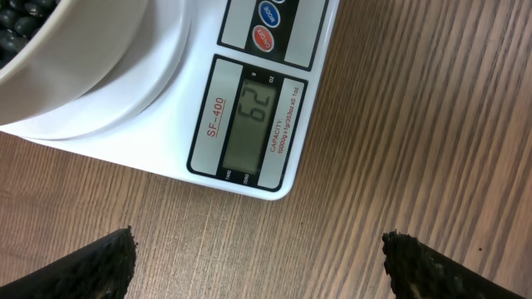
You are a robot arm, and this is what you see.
**Question:** How long is the display please?
**Answer:** It's about 51 millimetres long.

**Question:** From this photo, how wide is the display?
**Answer:** About 20 millimetres across.

**Question:** Say the depth of the blue button @ x=268, y=12.
**Answer:** Roughly 152 millimetres from the viewpoint.

**Question:** Need depth of the red button @ x=263, y=37 from the camera.
**Answer:** That's 152 millimetres.

